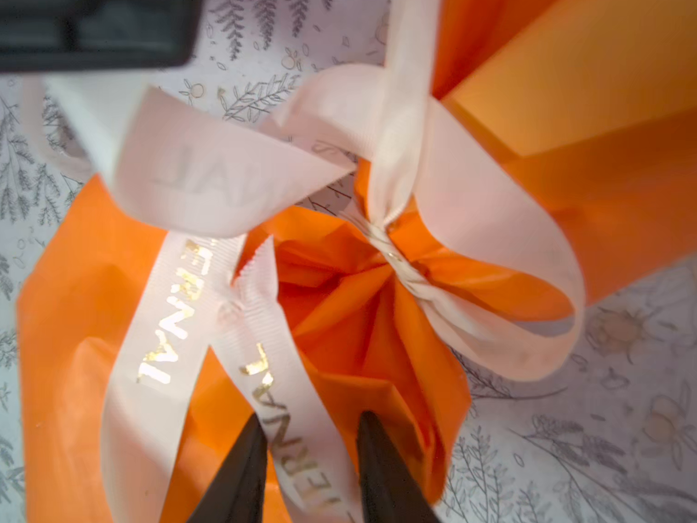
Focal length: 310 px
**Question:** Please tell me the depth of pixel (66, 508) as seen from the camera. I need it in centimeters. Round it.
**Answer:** 9

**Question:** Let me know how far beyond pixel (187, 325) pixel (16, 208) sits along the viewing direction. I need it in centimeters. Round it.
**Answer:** 10

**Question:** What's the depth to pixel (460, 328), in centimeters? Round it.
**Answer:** 10

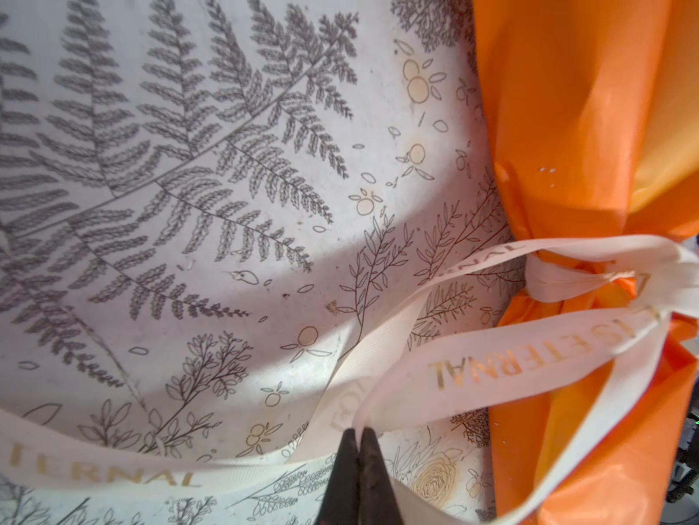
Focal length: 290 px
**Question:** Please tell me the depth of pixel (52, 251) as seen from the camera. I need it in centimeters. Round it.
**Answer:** 9

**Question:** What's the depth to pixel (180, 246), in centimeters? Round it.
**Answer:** 10

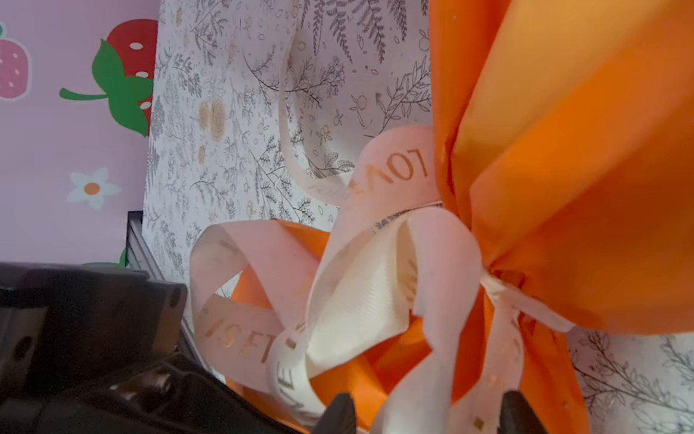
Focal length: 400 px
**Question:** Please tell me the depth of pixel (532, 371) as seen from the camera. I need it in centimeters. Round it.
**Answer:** 11

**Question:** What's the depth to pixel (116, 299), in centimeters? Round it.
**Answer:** 16

